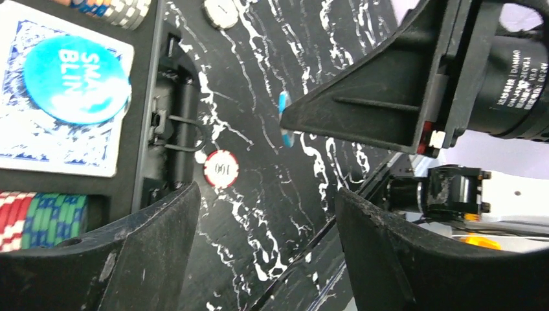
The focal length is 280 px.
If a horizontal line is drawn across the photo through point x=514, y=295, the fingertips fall above it.
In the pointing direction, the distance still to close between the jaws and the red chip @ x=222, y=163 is 10 centimeters.
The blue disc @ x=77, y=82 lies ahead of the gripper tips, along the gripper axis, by 5 centimeters.
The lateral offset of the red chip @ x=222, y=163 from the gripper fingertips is 5 centimeters left.
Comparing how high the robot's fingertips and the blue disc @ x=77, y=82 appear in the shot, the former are lower.
